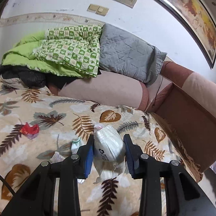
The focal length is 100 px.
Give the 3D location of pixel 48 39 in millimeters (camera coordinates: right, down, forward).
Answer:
(-434, -504, 528)

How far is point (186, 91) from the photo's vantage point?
2.036 feet

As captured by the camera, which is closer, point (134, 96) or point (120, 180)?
point (120, 180)

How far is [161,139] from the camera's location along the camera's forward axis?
0.56m

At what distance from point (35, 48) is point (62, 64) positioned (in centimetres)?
26.6

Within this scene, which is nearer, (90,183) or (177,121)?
(90,183)

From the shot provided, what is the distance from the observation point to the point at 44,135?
31.6cm

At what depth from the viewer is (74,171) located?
62 millimetres

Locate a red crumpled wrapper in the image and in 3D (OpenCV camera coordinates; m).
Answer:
(30, 129), at (-0.269, 0.073, 0.272)

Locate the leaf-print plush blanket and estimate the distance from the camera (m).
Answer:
(27, 106), 0.386 m

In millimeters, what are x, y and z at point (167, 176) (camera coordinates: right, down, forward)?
(48, 55, 59)

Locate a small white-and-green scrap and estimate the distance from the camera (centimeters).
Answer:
[76, 146], 32.4 centimeters

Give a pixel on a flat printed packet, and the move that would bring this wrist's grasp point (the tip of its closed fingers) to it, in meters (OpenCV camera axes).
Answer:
(57,157), offset (-0.156, 0.110, 0.127)

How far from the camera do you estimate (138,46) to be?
0.70 m

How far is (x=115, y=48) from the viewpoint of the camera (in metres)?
0.65

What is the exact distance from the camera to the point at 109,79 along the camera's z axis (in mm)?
705

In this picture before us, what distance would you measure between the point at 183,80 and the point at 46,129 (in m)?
0.97

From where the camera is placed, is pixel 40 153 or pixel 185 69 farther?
pixel 185 69

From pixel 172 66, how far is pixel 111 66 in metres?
0.63

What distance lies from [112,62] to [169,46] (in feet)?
2.63

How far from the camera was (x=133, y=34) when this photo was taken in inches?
27.71
